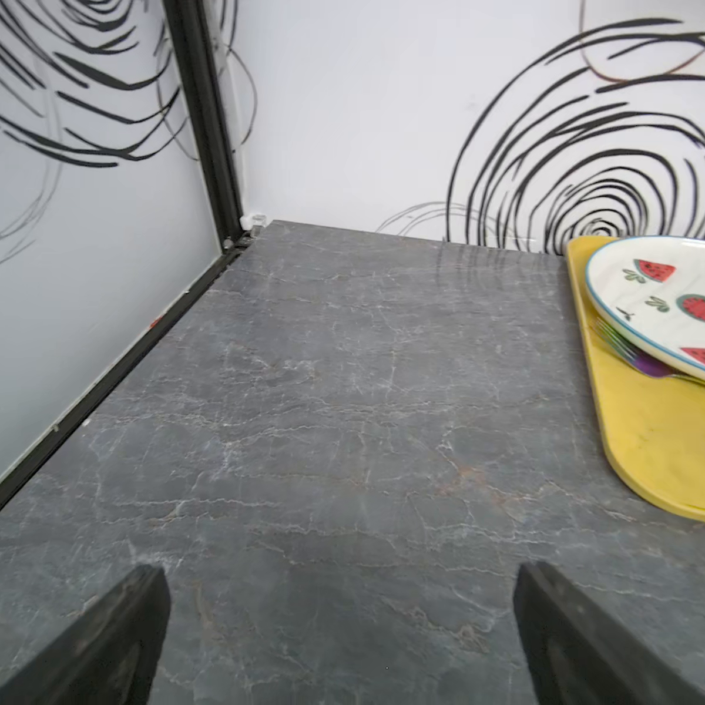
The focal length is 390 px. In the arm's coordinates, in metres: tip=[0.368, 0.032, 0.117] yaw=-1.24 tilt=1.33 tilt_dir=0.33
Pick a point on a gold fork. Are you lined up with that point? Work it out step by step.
Gold fork: pixel (631, 353)
Where the gripper would land, going straight down: (340, 694)
Gap right in the picture ≈ 0.224 m
Gap up in the picture ≈ 0.192 m
Picture right, in the arm's axes = (cos(yaw), sin(yaw)) = (cos(-1.24), sin(-1.24)) = (0.325, -0.946)
Picture up, in the arm's axes = (-sin(yaw), cos(yaw)) = (0.946, 0.325)
Move = gap right · picture right + gap up · picture up = 0.224 · (0.325, -0.946) + 0.192 · (0.946, 0.325) = (0.254, -0.150) m
Target = tip + move = (0.368, 0.032) + (0.254, -0.150) = (0.622, -0.118) m
Length of the move = √(0.254² + (-0.150)²) = 0.295 m
Lined up (within 0.02 m)? 0.295 ≥ 0.02, so no
